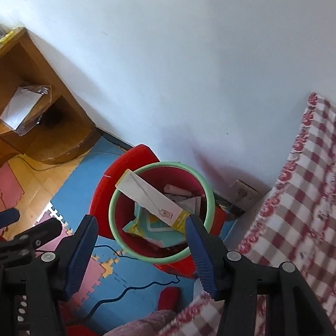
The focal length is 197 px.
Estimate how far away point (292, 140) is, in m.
0.27
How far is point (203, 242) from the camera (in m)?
0.09
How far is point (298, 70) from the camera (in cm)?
16.6
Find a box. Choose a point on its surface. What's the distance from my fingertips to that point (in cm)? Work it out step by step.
Where the fingertips would meet: pixel (144, 221), depth ≈ 12.9 cm
Box: pixel (151, 197), depth ≈ 45.8 cm
Forward = object depth - fingertip depth = 45.8 - 12.9 = 32.9 cm
Right of the fingertips ≈ 2.0 cm
Down from the fingertips ≈ 3.5 cm
Straight-line distance = √(forward² + right² + down²) = √(32.9² + 2.0² + 3.5²) = 33.1 cm
